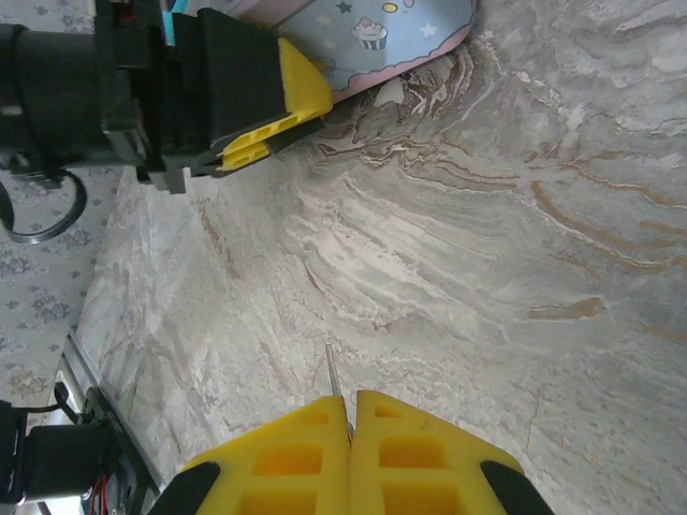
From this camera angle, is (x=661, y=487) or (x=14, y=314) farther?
(x=14, y=314)

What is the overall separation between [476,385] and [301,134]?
147 mm

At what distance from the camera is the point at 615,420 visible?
0.12 metres

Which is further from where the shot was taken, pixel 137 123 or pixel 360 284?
pixel 360 284

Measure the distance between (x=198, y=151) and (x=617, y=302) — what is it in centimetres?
16.8

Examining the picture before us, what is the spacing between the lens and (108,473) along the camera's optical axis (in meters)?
0.38

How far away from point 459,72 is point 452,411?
152mm

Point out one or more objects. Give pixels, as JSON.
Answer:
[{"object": "key", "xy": [333, 376]}]

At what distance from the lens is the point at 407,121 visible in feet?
0.70

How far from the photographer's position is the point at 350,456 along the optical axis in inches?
2.56

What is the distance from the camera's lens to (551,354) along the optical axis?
141mm

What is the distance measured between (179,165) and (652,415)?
19.7 cm

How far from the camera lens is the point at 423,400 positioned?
0.17 metres

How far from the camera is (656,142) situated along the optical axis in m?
0.13

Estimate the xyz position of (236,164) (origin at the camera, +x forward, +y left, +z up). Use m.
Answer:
(0.222, 0.057, 0.050)

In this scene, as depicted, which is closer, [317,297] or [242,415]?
[317,297]

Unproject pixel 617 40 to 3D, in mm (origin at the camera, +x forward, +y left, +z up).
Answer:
(148, -97, 78)

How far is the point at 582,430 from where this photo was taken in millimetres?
130
